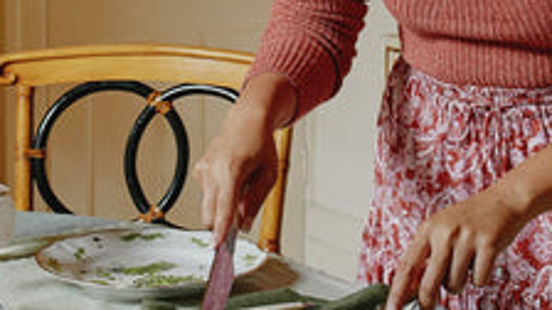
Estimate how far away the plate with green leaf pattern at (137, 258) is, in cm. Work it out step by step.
Edge pixels: (35, 259), (267, 259)
True size ≈ 26.3 cm
Size in the image = 267 − 35 = 232 px
Focal length ≈ 1680 px
Depth = focal length × true size / size in the image = 1680 × 26.3 / 232 = 190.4 cm
